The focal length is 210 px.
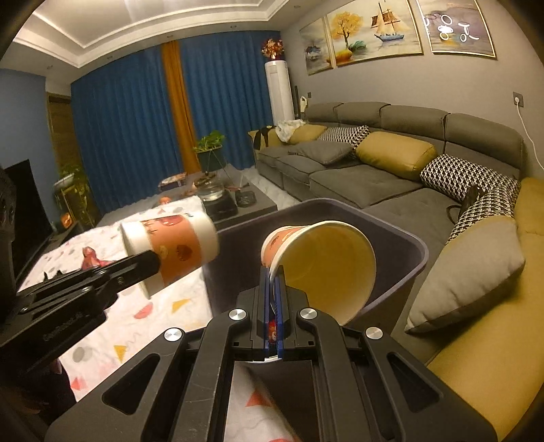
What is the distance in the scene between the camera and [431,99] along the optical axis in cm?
108.8

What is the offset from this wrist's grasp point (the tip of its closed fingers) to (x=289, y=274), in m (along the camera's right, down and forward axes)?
(0.014, 0.004, 0.030)

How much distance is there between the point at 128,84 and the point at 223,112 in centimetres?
167.0

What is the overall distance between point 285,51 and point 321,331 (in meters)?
3.909

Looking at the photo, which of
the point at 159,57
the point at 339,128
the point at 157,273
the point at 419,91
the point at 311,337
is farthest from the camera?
the point at 159,57

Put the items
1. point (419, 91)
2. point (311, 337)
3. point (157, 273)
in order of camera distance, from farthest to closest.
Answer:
point (419, 91) > point (157, 273) > point (311, 337)

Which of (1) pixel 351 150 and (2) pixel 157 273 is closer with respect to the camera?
(2) pixel 157 273

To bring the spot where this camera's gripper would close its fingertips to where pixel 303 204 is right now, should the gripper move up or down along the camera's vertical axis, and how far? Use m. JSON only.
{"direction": "up", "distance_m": 0.067}

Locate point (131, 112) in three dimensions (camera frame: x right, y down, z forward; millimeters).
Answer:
(-2085, -1649, 2318)

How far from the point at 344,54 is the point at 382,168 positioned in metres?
1.551

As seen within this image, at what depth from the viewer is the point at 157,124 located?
101.27 inches

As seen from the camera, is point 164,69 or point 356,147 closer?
point 356,147

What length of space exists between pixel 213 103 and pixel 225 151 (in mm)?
817

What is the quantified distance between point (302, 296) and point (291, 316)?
16 mm

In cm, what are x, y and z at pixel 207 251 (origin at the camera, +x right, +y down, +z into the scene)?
(-5.7, 2.7, 18.3)

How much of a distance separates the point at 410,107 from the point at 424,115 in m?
0.176

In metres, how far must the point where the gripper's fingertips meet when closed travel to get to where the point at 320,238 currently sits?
0.048

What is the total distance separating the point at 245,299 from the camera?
0.093 meters

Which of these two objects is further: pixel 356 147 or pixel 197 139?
pixel 197 139

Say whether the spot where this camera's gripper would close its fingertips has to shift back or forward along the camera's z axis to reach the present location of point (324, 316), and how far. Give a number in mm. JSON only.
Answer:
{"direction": "back", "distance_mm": 55}

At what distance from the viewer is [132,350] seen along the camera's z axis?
0.618 feet

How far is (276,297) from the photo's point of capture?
91 millimetres

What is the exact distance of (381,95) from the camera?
5.134 ft

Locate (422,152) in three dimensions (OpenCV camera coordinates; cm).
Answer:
(99.6, -46.0, 106.5)

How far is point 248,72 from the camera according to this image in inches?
107.54

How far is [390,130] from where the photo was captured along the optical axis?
4.803ft

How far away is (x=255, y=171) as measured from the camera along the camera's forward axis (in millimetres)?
3112
